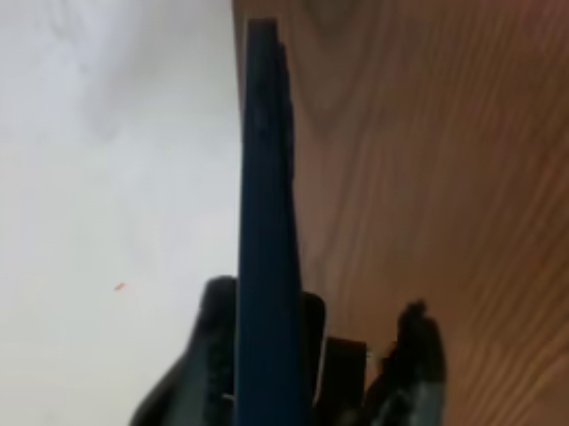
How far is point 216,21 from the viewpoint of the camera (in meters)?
0.55

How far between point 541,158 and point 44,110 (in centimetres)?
33.1

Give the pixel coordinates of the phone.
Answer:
(265,189)

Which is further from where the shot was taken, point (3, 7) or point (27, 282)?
point (27, 282)

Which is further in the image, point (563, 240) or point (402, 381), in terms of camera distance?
point (563, 240)

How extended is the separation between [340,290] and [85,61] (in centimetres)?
34.1

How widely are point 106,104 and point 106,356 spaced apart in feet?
0.93

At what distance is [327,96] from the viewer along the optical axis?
0.53 m

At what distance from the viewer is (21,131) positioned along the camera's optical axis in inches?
18.29

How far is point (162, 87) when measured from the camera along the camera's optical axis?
1.774ft

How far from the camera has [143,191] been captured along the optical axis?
58.8 centimetres

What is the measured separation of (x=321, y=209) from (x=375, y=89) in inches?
6.45

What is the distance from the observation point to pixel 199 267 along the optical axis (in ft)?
2.33

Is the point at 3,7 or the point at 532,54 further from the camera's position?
the point at 3,7

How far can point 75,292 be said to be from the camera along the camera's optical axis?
1.925ft

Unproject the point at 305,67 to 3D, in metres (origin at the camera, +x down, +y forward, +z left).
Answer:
(-0.112, 0.527, -0.015)

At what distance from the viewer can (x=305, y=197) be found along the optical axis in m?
0.63

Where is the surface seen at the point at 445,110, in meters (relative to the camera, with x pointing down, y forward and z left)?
(-0.067, 0.448, -0.105)
